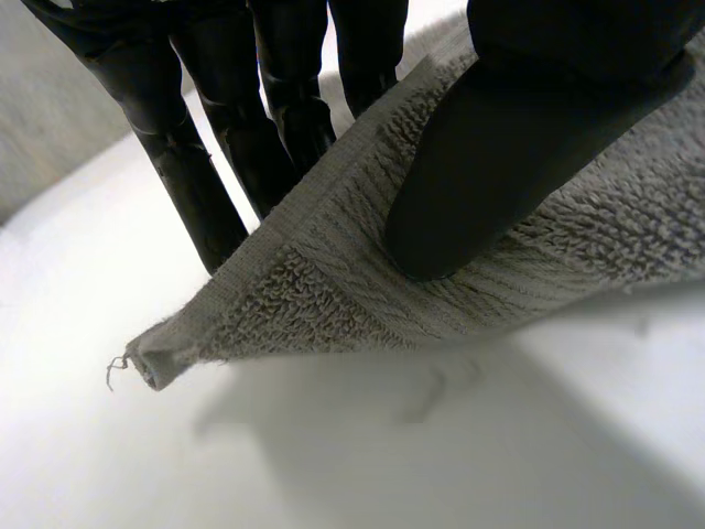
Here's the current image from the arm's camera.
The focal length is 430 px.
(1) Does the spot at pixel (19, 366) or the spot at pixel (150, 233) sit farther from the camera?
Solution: the spot at pixel (150, 233)
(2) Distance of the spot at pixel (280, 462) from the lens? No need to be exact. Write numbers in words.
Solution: thirteen centimetres
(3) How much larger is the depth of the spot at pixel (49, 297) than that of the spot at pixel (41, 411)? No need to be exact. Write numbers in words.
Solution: nine centimetres
